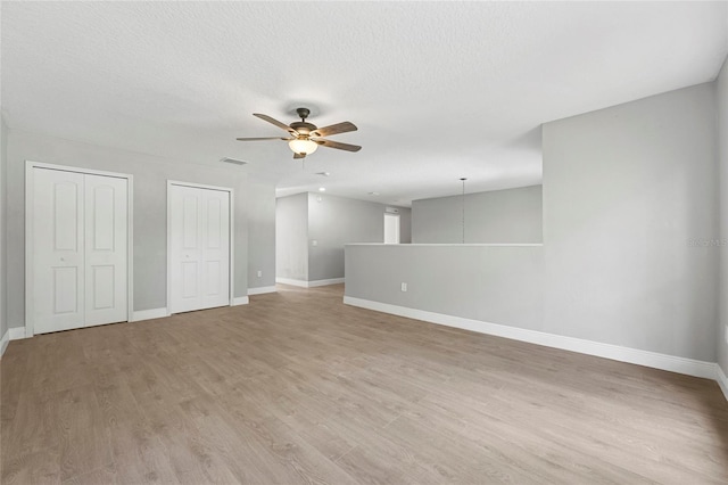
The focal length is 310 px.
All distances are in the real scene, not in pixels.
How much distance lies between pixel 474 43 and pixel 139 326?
16.9 ft

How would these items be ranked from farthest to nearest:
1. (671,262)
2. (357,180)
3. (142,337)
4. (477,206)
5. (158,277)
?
(477,206) → (357,180) → (158,277) → (142,337) → (671,262)

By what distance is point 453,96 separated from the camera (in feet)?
9.46

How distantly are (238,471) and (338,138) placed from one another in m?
3.57

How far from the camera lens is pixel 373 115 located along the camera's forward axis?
3.32 m

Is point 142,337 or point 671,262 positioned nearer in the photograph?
point 671,262

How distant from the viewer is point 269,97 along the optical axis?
2869 mm

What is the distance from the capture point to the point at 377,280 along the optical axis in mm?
5422

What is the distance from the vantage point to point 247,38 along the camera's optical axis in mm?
2053

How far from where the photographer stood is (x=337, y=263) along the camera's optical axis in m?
8.99

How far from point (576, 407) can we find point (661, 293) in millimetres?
1544

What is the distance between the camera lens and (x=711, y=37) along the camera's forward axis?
2.06 meters

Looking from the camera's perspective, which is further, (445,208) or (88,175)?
(445,208)

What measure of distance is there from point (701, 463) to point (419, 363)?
1.83 meters

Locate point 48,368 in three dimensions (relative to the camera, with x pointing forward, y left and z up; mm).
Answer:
(2820, 2912, -1160)

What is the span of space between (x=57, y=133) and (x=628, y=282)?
21.8ft

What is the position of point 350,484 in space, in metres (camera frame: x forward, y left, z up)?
(1.46, 0.06, -1.16)

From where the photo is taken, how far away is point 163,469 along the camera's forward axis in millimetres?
1560

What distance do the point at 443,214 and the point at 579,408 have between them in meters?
7.28

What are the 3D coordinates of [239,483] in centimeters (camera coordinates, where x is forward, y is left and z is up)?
(147, 60, -116)

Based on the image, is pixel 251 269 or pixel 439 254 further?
pixel 251 269

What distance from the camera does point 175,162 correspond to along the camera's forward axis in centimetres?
499

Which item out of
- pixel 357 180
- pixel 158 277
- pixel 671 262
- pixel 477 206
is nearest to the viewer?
pixel 671 262
